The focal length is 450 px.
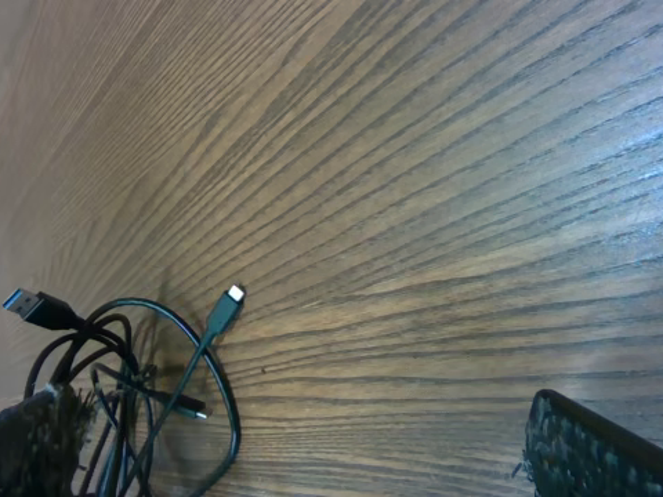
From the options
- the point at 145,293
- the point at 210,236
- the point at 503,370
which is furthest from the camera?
the point at 145,293

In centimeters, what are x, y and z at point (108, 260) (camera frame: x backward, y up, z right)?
(-35.0, -0.9, -17.9)

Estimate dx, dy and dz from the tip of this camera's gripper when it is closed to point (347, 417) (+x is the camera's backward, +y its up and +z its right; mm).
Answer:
(-106, -41, 11)

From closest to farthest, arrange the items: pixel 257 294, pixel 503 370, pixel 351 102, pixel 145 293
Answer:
pixel 503 370 < pixel 351 102 < pixel 257 294 < pixel 145 293

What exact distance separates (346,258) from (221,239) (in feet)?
0.293

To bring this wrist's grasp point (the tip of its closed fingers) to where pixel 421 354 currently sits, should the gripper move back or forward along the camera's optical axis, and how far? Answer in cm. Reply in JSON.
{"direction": "forward", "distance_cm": 8.0}

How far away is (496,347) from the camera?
0.512 ft

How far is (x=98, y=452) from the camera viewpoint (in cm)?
37.5

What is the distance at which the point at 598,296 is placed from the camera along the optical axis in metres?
0.136

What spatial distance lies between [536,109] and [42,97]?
1.537ft

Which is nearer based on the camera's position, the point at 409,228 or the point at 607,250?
the point at 607,250

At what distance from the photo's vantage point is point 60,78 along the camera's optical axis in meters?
0.396

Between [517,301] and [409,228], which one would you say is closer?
[517,301]

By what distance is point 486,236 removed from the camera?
0.156 metres

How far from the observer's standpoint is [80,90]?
0.368 meters

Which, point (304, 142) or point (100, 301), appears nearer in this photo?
point (304, 142)

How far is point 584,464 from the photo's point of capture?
3.12 inches

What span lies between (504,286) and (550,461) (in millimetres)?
72

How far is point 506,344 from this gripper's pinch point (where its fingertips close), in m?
0.087

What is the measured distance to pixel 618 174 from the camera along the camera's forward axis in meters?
0.131

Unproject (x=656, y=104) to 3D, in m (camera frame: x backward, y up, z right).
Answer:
(-0.124, 0.039, 0.088)

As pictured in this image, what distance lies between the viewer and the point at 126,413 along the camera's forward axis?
301mm

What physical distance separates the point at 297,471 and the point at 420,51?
0.657 feet

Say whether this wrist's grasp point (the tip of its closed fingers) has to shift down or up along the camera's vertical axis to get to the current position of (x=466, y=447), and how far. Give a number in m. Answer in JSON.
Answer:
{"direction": "down", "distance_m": 0.039}

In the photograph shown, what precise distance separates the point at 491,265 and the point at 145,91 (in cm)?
25.6

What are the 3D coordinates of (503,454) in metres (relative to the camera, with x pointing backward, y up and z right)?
(-0.157, -0.071, 0.059)

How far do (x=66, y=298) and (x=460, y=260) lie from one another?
1.299 ft
